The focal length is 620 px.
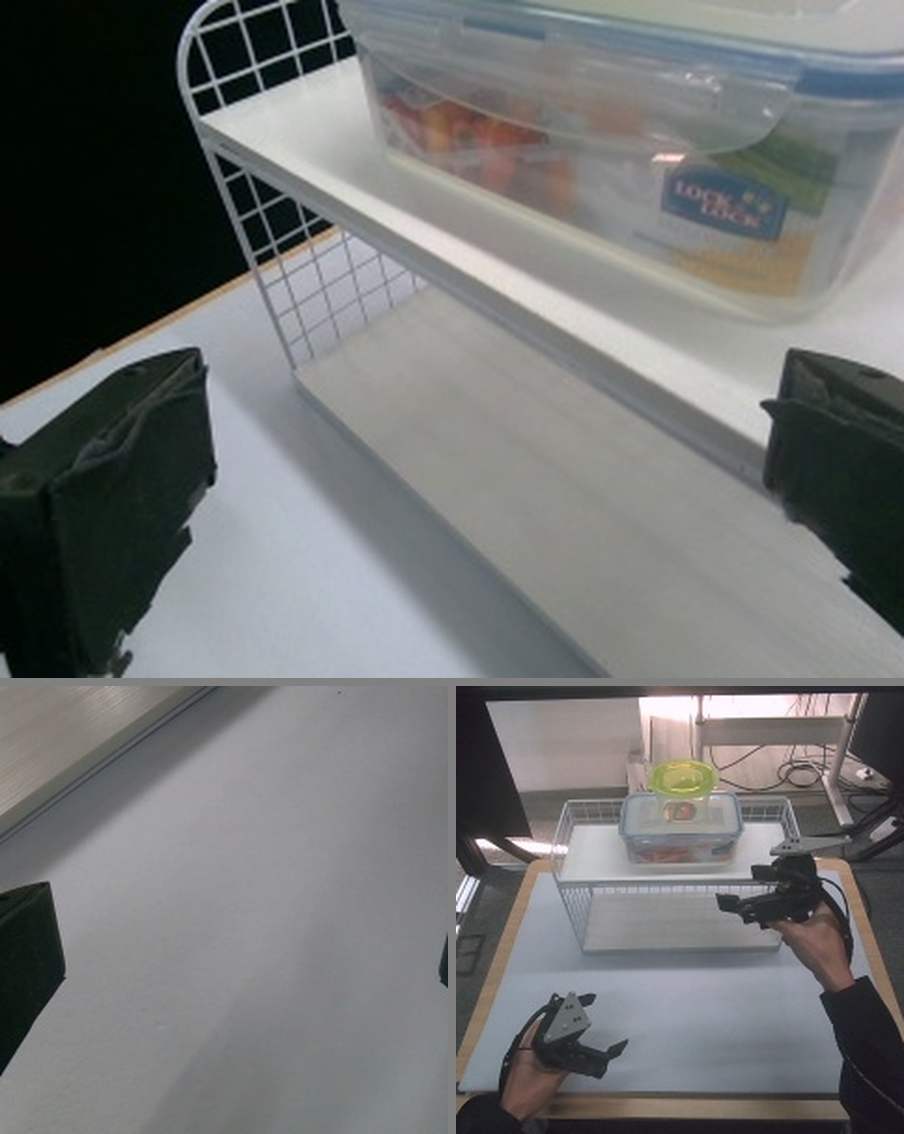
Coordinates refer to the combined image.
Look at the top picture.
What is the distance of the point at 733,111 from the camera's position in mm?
130

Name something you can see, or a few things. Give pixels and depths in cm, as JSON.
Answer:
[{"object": "container", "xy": [684, 133], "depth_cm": 14.1}]

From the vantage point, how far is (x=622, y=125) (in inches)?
6.01

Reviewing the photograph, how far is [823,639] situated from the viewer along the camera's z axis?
275 millimetres

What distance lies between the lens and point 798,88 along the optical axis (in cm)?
12.0

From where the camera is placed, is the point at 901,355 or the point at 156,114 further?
the point at 156,114

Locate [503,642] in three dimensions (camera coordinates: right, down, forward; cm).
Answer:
(2.6, 15.0, 30.2)

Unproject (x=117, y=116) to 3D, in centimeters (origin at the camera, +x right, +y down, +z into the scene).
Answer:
(-58.5, -38.7, 104.8)

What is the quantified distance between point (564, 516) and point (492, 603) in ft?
0.193

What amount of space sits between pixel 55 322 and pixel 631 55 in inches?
48.88

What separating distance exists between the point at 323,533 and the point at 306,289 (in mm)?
233

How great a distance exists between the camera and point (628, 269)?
0.182m

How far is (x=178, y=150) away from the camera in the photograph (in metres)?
1.136

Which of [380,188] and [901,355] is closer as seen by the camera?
[901,355]

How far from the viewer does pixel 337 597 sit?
0.329 metres

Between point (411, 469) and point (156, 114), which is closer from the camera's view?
point (411, 469)

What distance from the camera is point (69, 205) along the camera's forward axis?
105.3 cm

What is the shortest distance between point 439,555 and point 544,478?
0.072 m
